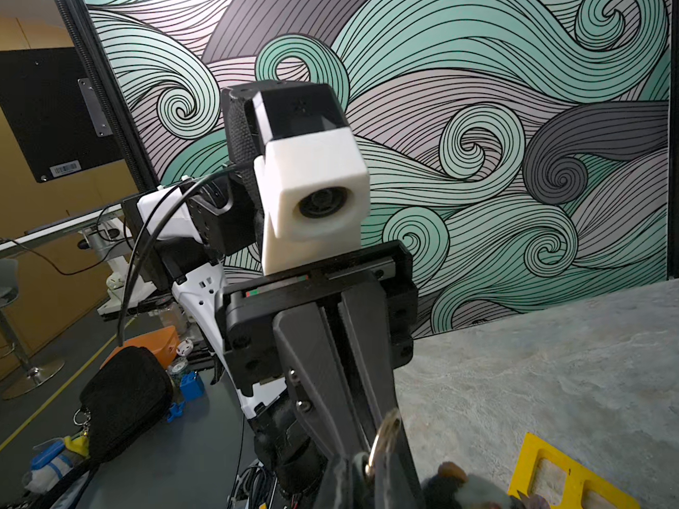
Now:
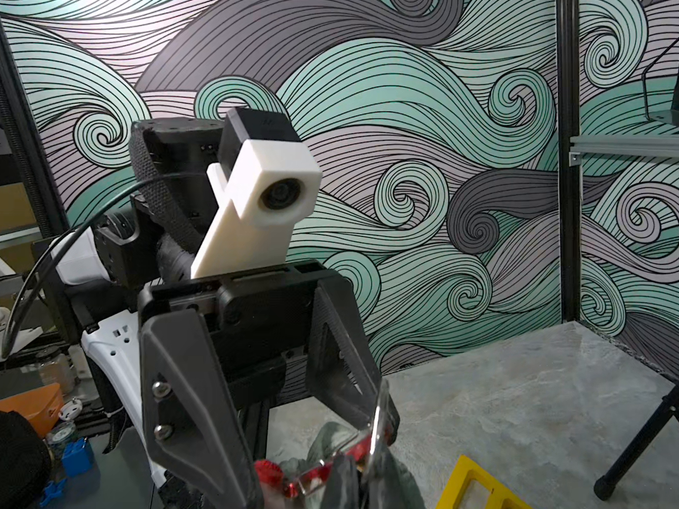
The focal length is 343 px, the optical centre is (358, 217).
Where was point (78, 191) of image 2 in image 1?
[167, 163]
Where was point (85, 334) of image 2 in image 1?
[175, 285]
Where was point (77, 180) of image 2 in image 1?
[165, 153]
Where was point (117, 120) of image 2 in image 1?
[190, 93]
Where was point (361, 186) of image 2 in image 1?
[425, 137]
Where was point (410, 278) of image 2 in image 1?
[482, 232]
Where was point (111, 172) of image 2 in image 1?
[191, 143]
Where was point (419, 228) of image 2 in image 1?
[490, 179]
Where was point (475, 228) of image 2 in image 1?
[558, 175]
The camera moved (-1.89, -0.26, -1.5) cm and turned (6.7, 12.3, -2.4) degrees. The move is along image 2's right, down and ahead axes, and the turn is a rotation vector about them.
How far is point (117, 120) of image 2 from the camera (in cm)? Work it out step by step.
Same point in image 1: (190, 93)
Lens distortion: small, but non-square pixels can throw off triangulation
Estimated depth ≈ 58.7 cm
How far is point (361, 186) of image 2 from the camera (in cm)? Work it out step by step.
Same point in image 1: (425, 137)
Lens distortion: small
Corrected for the turn = (425, 137) rotated by (-6.7, -12.3, 2.4) degrees = (352, 181)
Disparity in x = 352 - 361 = -9 px, too small to triangulate
Estimated depth ≈ 70.5 cm
